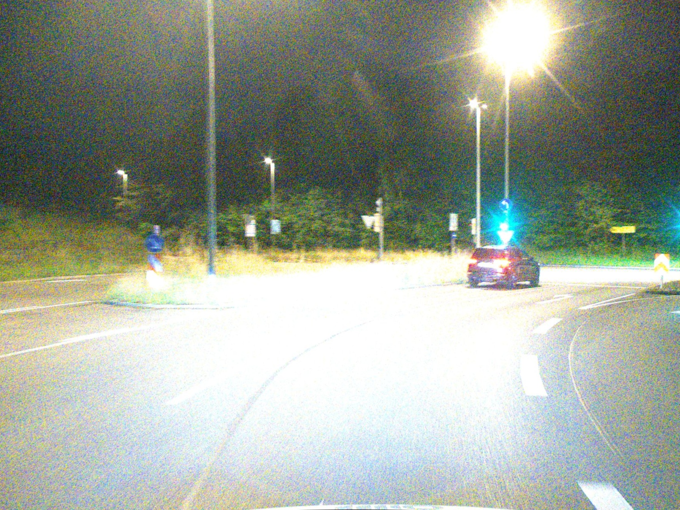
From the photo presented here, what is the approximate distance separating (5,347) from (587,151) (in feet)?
197

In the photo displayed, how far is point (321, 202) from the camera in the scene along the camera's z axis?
250 feet

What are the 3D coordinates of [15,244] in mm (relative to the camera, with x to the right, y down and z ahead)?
(-13062, -406, 27944)

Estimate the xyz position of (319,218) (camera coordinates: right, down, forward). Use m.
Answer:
(-2.19, -3.79, 75.10)

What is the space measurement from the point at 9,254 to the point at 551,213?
46285mm

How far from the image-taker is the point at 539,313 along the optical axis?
17270 mm

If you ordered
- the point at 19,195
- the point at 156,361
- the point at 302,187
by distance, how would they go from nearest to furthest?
1. the point at 156,361
2. the point at 19,195
3. the point at 302,187

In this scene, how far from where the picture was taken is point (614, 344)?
11.7 m

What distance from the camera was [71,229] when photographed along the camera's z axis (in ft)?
112

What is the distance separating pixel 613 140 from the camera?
59.7 meters

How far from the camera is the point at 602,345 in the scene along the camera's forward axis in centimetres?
1161

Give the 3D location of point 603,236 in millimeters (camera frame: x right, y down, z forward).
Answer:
(22476, -1468, 58129)

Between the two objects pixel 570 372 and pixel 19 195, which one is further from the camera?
pixel 19 195

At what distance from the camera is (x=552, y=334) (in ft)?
42.5

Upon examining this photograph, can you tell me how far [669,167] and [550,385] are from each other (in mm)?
54140

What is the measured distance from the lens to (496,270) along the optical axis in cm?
2595

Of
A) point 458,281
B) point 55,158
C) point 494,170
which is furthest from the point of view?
point 494,170

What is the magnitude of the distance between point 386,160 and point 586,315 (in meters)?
51.7

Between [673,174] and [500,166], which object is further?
[500,166]

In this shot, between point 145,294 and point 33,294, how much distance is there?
4880mm

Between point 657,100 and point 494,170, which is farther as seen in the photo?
point 494,170

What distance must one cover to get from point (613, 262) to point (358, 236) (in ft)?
88.3

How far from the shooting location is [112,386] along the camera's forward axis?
7.24 m
